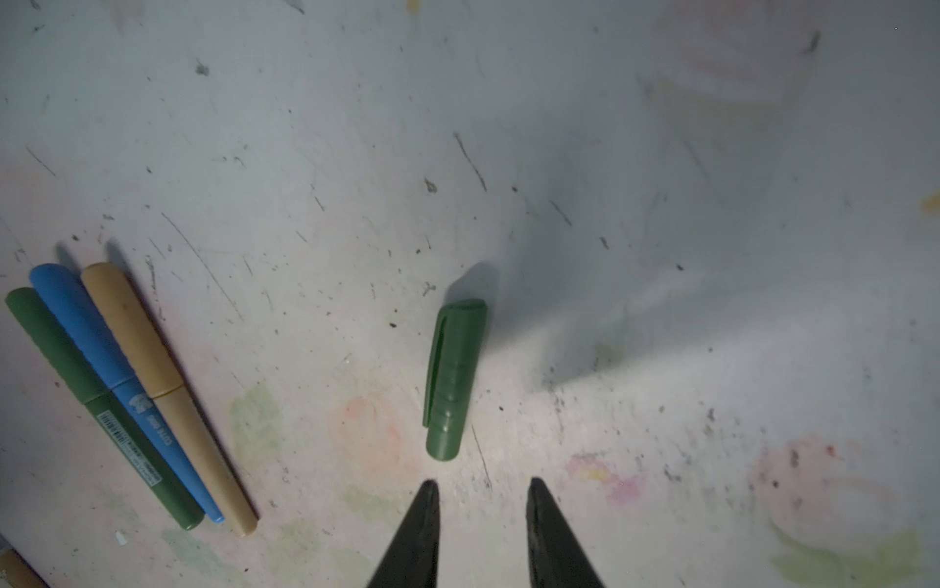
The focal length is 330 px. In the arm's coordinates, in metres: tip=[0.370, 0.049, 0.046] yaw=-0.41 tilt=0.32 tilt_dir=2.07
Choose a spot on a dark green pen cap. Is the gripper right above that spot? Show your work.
Dark green pen cap: at (461, 317)
Going straight down, the gripper lands at: (498, 423)
Offset right in the image ~ -0.011 m
Offset up in the image ~ 0.042 m
Image right, in the arm's axes = (cos(yaw), sin(yaw)) = (cos(-0.41), sin(-0.41)) = (0.917, -0.399)
Image up, in the arm's axes = (-sin(yaw), cos(yaw)) = (0.399, 0.917)
Move = offset right * image right + offset up * image up = -0.011 * (0.917, -0.399) + 0.042 * (0.399, 0.917) = (0.007, 0.043) m
Target = tip + move = (0.370, 0.049) + (0.007, 0.043) = (0.377, 0.092) m
Length of the move = sqrt(0.007**2 + 0.043**2) = 0.044 m
Lined up (within 0.02 m)? 0.044 >= 0.02, so no
